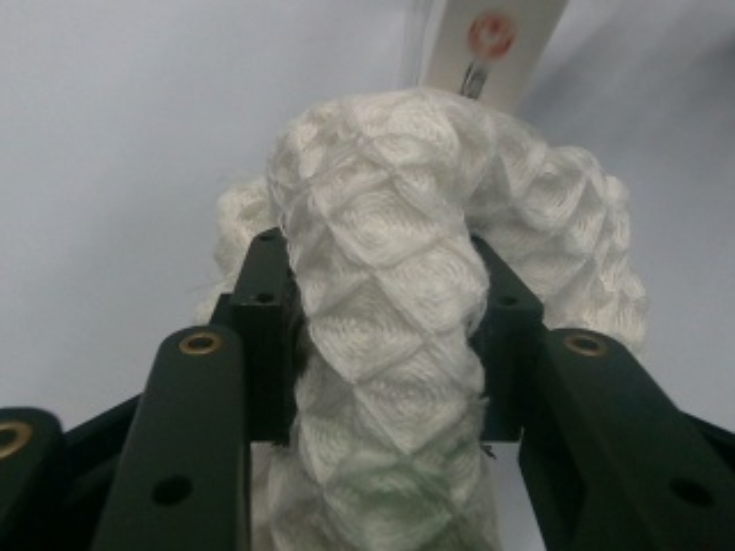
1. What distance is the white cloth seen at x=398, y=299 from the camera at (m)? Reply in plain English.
It's 0.073 metres away.
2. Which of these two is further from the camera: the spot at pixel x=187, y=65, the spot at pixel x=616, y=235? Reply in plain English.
Farther: the spot at pixel x=187, y=65
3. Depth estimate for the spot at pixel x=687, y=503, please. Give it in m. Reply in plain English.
Roughly 0.050 metres.
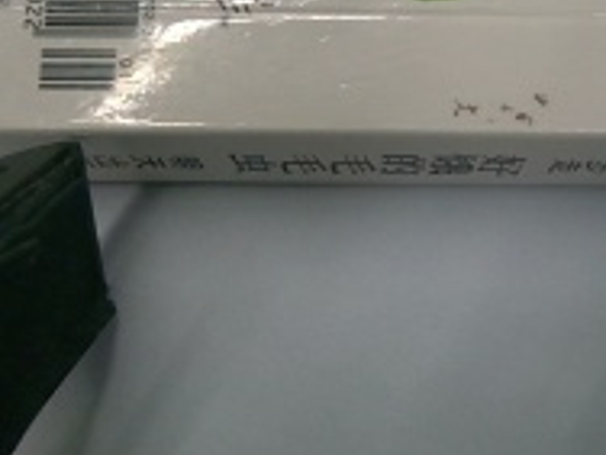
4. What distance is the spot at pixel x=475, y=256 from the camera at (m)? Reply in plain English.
It's 0.093 metres away.
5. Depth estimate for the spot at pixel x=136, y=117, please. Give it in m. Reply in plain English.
Roughly 0.088 metres.
